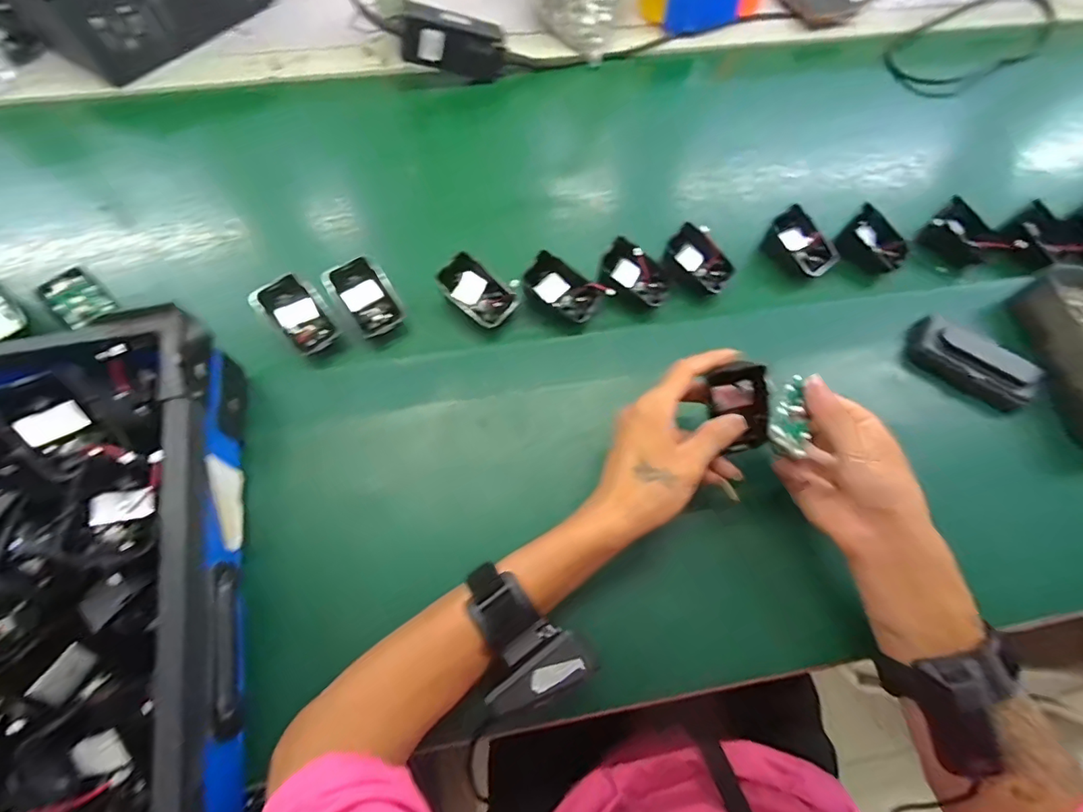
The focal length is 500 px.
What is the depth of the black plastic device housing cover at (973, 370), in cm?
44.8
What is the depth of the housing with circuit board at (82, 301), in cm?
42.6
